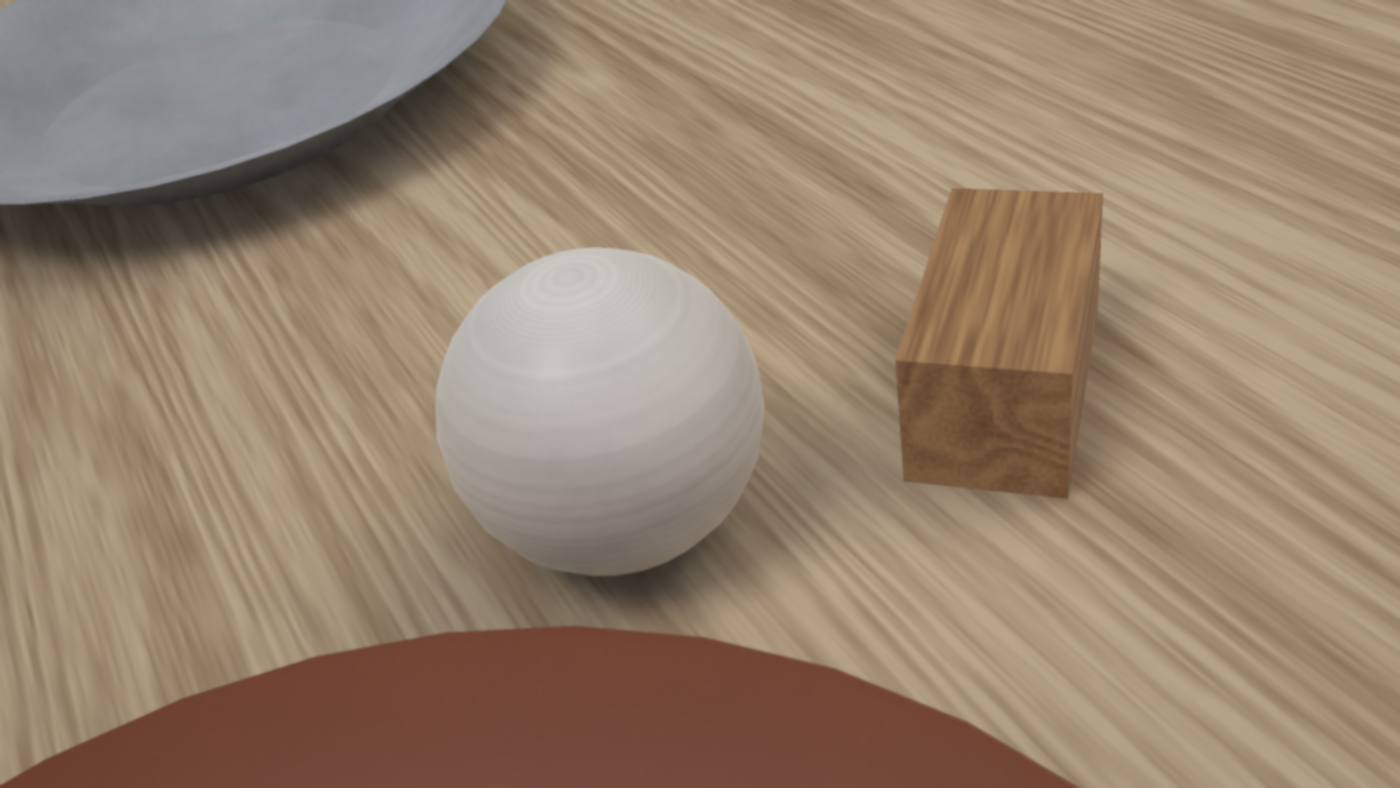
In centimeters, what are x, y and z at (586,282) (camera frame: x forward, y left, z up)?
(21.3, 1.8, 1.8)

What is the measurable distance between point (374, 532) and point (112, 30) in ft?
0.942

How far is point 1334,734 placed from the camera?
0.637ft

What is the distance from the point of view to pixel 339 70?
1.389 feet

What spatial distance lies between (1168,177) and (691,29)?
0.541ft

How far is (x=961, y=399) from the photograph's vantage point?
0.231m

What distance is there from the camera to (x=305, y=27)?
45.6 cm

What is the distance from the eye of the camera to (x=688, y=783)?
18.8 cm

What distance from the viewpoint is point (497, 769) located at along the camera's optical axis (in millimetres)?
195

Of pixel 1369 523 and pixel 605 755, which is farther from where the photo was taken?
pixel 1369 523

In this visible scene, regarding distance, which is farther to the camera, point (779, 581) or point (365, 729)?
point (779, 581)

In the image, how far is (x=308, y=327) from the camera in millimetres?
318

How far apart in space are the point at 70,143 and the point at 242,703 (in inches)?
10.50

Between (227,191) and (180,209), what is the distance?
0.044 ft

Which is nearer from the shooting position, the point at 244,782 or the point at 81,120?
the point at 244,782

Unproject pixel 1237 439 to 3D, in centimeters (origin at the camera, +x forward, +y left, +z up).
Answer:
(24.4, -9.7, -0.8)

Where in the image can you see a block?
(1001,342)

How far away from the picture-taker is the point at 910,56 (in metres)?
0.382
